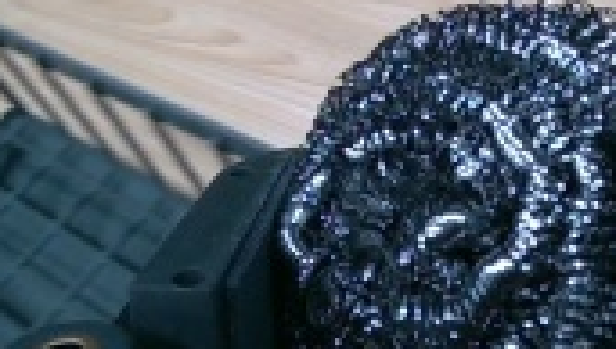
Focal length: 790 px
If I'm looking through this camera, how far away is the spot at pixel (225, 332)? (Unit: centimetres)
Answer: ~7.6 cm
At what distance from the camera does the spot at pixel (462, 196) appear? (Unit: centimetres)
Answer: ~8.1 cm
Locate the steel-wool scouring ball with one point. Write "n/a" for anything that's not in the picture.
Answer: (534, 275)
